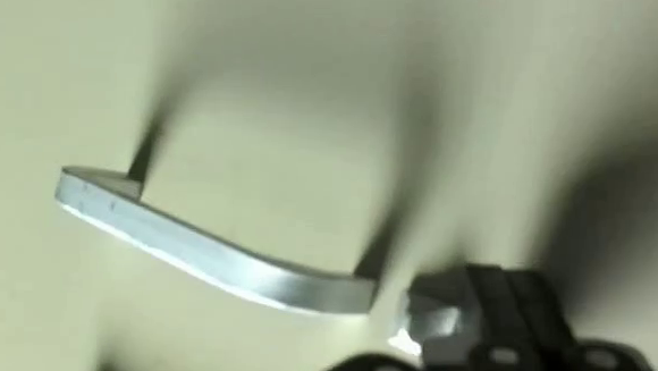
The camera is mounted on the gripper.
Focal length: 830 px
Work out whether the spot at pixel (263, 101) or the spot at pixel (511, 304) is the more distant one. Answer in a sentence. It would be the spot at pixel (263, 101).
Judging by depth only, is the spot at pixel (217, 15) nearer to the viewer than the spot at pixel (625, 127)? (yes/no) No.
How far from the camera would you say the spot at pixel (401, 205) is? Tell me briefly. 8.4 inches from the camera.
